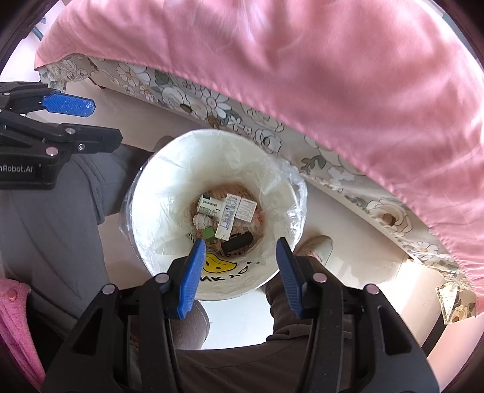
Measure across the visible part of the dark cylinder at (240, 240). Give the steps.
Actual size ≈ 8.9 cm
Edges: (221, 248), (252, 236)
Size in pixels = √((252 − 221)² + (248 − 236)²) = 33 px
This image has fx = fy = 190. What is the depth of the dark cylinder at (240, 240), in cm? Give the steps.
Depth = focal length × actual size ÷ size in pixels = 190 × 8.9 ÷ 33 = 51.2 cm
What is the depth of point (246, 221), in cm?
51.5
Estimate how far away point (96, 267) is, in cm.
19.4
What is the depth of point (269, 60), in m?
0.113
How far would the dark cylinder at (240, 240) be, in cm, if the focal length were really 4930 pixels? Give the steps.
Depth = focal length × actual size ÷ size in pixels = 4930 × 8.9 ÷ 33 = 1329.6 cm
